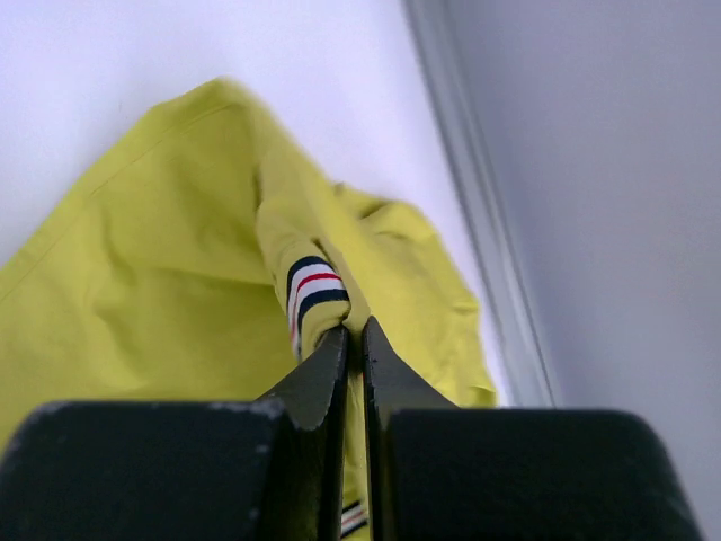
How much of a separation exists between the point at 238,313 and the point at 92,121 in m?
0.202

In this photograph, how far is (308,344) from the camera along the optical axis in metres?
0.139

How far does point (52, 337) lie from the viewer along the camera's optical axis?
0.953ft

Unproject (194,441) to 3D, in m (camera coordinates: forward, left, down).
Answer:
(0.032, 0.012, 0.012)

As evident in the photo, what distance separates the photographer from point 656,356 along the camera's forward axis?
41.4 cm

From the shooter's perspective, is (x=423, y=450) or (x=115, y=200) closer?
(x=423, y=450)

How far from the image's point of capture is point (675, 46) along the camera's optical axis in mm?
321

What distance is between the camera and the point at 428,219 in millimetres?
457

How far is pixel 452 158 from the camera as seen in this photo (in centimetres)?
48.2

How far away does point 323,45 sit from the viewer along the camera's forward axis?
43.5cm

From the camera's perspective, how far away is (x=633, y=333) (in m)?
0.428

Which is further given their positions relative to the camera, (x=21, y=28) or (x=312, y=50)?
(x=312, y=50)

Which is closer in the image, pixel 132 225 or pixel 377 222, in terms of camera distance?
pixel 132 225

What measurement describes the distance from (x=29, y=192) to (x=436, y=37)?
0.426m

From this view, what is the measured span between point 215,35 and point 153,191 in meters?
0.179

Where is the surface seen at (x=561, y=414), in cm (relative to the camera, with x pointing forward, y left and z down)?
(3.3, -1.5, 1.1)

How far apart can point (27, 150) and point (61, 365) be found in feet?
0.571

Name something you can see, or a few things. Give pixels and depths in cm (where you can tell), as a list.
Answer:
- striped band [310,287]
- trousers [147,293]: 31.6 cm
